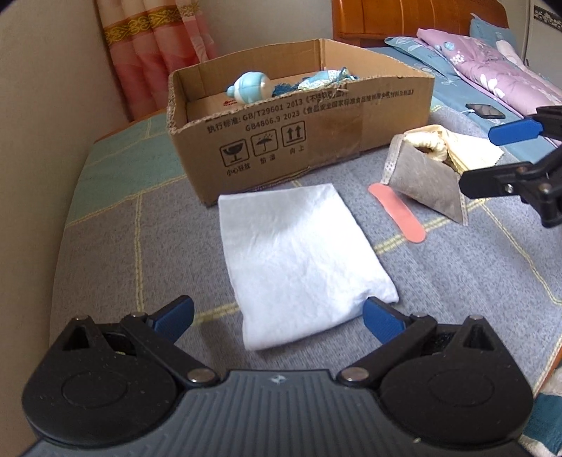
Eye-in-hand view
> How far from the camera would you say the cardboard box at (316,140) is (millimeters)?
Roughly 208 millimeters
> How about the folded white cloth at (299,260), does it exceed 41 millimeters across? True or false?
True
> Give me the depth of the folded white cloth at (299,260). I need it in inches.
Roughly 6.7 inches
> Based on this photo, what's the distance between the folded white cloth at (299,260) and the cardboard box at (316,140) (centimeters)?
Roughly 10.4 centimeters
